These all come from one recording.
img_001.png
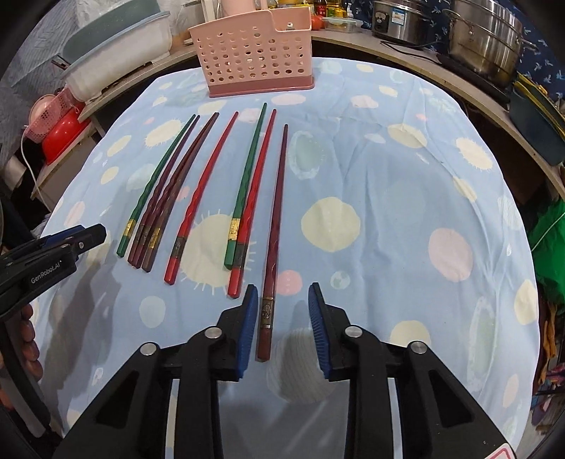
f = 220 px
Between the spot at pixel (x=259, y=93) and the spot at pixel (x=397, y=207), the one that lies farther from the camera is the spot at pixel (x=259, y=93).
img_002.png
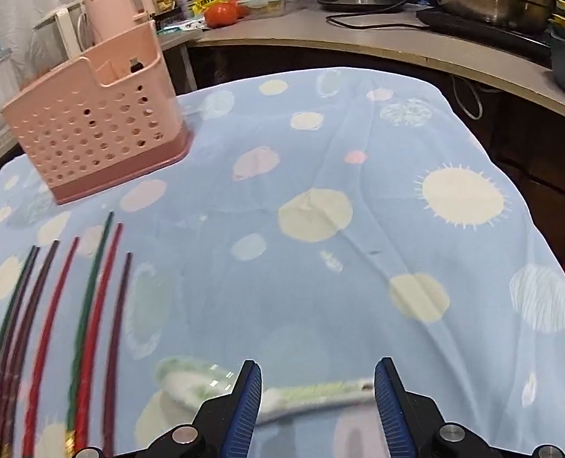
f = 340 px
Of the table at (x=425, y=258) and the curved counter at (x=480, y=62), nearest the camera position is the table.
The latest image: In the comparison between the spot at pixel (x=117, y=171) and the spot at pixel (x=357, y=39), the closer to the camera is the spot at pixel (x=117, y=171).
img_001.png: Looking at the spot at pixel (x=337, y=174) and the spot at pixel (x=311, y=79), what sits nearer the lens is the spot at pixel (x=337, y=174).
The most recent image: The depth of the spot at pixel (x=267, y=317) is 0.182 m.
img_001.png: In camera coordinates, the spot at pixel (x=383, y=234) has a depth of 0.156 m.
